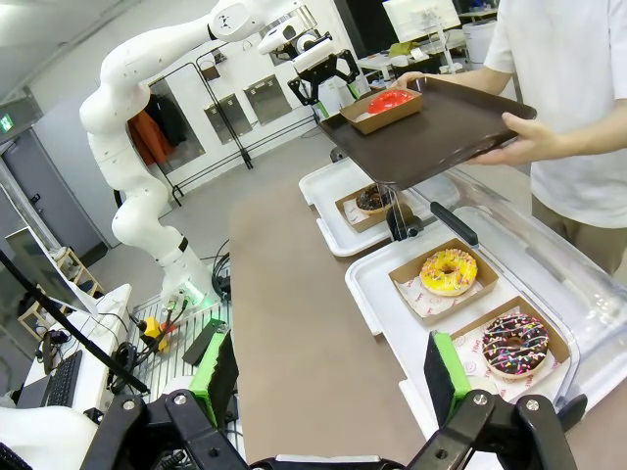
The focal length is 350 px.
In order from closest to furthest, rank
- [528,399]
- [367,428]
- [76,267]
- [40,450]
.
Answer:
[528,399], [40,450], [367,428], [76,267]

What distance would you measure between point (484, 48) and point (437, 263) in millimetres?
2940

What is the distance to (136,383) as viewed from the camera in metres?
0.717

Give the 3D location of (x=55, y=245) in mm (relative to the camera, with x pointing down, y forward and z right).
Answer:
(26, 3315, -2965)

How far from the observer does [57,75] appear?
3039 mm

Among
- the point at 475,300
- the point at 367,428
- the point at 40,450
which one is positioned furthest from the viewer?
the point at 475,300

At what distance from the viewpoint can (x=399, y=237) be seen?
0.667 metres

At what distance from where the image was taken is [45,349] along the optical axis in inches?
41.43

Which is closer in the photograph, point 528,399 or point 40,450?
point 528,399

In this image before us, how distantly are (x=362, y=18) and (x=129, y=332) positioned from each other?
369.4 centimetres

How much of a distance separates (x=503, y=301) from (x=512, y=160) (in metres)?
0.213

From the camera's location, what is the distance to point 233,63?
3.602 meters

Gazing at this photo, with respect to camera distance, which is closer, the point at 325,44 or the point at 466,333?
the point at 466,333

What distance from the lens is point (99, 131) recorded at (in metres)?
0.749

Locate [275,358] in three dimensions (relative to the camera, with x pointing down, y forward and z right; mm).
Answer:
(204, 601, -68)

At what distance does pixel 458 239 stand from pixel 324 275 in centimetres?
27.9

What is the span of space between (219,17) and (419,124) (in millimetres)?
416

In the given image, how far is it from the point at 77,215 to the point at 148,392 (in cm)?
392.8

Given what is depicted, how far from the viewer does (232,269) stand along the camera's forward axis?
89.2 centimetres

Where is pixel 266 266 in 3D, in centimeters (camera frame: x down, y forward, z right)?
(5.6, 83.8, -11.3)

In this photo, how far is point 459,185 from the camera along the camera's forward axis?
0.725 meters

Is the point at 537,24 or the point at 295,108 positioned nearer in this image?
the point at 537,24

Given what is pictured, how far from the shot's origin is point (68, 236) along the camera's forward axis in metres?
3.687
